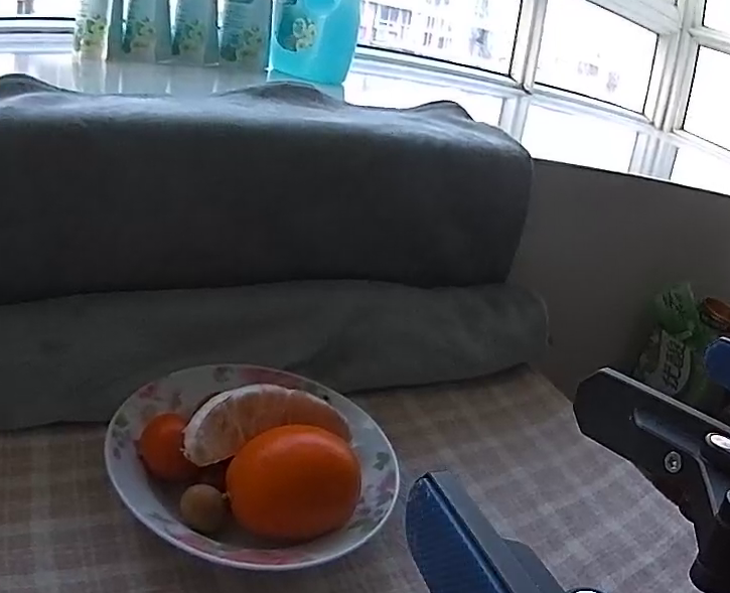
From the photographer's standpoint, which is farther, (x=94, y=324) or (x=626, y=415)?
(x=94, y=324)

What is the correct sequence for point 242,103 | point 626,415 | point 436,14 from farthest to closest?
point 436,14 → point 242,103 → point 626,415

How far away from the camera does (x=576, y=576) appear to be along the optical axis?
369 millimetres

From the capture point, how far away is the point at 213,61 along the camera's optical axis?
2.495ft

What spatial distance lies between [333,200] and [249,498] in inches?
9.51

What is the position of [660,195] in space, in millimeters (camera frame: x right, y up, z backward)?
(385, 124, -724)

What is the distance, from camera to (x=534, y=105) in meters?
1.17

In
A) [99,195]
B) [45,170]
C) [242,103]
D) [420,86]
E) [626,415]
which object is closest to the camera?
[626,415]

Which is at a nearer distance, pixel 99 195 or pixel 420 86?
pixel 99 195

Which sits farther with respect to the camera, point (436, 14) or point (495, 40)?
point (495, 40)

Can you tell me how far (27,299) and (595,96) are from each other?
1.75 meters

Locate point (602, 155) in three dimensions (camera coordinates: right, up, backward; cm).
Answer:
(31.6, 17.5, -75.0)

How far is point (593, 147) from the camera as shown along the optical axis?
0.80 meters

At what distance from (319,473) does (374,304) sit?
0.20 meters

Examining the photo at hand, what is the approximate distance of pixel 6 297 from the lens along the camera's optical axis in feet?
1.21

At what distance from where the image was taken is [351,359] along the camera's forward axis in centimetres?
48.9

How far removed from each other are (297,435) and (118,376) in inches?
5.58

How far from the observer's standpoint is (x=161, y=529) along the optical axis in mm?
289

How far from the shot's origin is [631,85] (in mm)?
1791

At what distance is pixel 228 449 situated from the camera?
34.1cm

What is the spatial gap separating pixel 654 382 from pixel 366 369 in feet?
1.74

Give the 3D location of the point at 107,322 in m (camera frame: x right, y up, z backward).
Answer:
(-0.172, -0.018, -0.390)

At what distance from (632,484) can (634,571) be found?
97 millimetres
